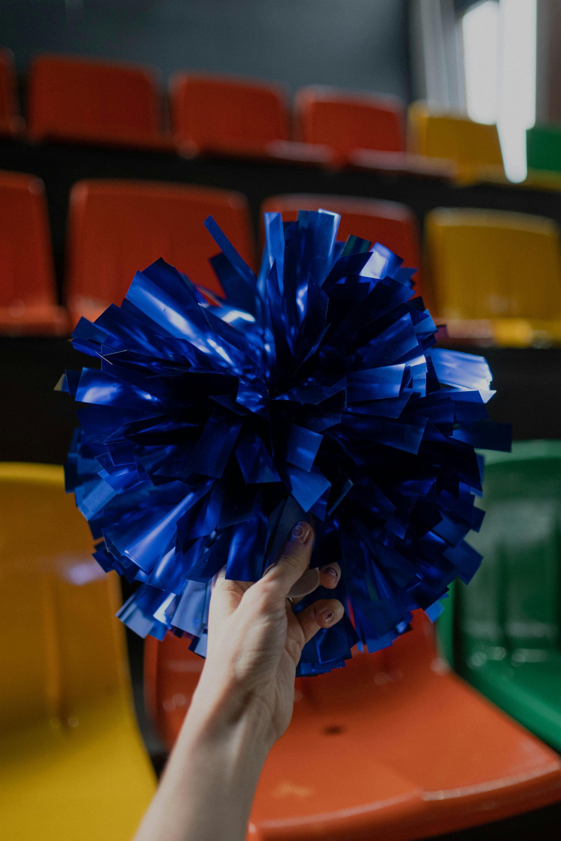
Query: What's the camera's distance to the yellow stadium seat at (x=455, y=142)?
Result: ~393.1 centimeters.
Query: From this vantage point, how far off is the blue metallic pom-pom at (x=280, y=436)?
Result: ~66.6 centimeters.
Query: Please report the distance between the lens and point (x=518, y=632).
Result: ~150.6 centimeters.
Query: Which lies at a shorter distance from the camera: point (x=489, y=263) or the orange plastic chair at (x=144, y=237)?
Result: The orange plastic chair at (x=144, y=237).
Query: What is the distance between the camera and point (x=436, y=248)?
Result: ~265.1 centimeters.
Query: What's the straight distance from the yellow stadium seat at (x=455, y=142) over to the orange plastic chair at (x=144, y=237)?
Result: ~209.2 centimeters.
